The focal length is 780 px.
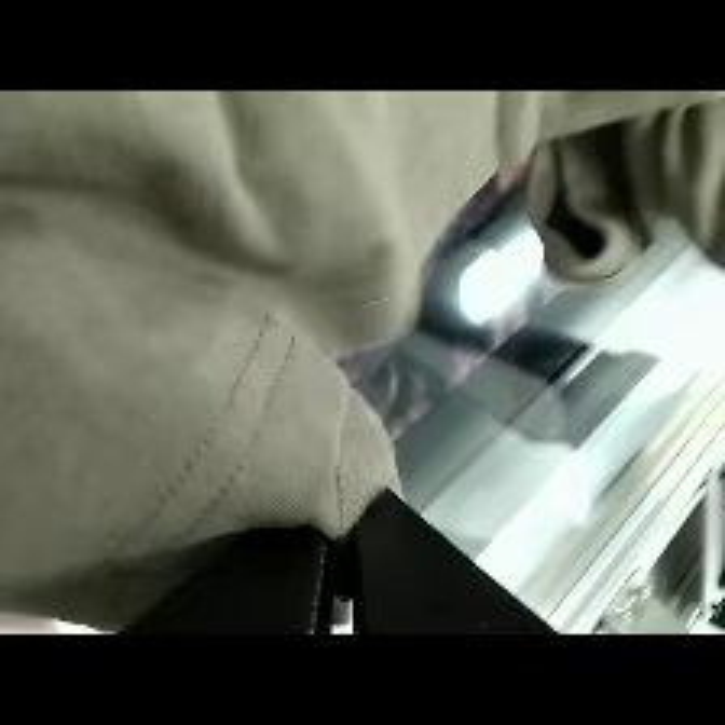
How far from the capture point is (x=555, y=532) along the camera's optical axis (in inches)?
15.94

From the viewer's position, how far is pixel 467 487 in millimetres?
368

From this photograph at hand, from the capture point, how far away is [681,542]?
49.9 centimetres

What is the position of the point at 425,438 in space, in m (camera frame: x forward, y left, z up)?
(0.339, -0.038, -0.028)

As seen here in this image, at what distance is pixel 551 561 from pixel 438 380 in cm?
14.3

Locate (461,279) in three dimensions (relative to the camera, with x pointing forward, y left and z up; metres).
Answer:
(0.323, -0.051, 0.040)

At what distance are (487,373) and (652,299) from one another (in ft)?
0.485

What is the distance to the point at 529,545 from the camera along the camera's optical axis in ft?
1.279

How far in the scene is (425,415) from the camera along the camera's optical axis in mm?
335

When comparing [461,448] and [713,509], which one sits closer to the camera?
[461,448]

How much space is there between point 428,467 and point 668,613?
0.196 metres

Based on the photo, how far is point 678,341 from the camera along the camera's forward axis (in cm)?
46.5

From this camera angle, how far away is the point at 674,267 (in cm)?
45.5

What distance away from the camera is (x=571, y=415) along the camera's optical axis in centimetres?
40.9

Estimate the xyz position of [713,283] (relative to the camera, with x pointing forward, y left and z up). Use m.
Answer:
(0.482, -0.233, 0.057)

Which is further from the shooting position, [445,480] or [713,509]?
[713,509]

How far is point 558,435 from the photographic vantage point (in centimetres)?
40.3

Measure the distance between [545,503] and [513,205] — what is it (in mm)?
153

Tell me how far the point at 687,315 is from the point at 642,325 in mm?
46

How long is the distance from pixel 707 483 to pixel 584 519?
12.1 cm
